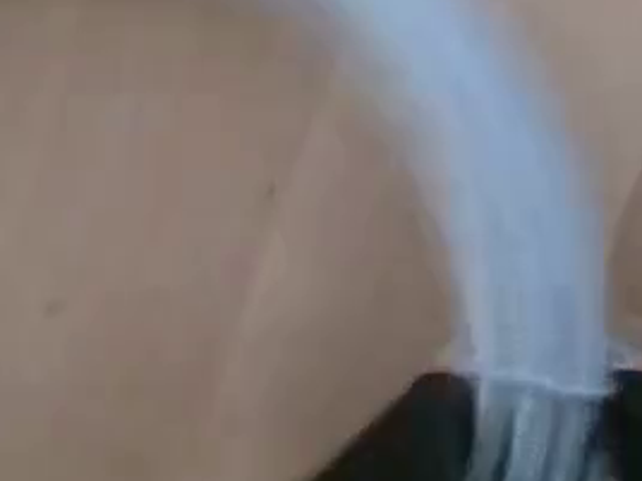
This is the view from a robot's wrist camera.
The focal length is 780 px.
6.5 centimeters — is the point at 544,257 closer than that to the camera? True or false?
False.
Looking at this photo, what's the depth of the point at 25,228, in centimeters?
The camera is 10.2 centimeters from the point at 25,228.
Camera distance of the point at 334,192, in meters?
Roughly 0.096 meters.
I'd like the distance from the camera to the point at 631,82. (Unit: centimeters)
Around 8.6 centimeters.
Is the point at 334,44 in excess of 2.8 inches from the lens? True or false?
True.
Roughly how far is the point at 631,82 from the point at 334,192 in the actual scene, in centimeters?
Around 3.8 centimeters.
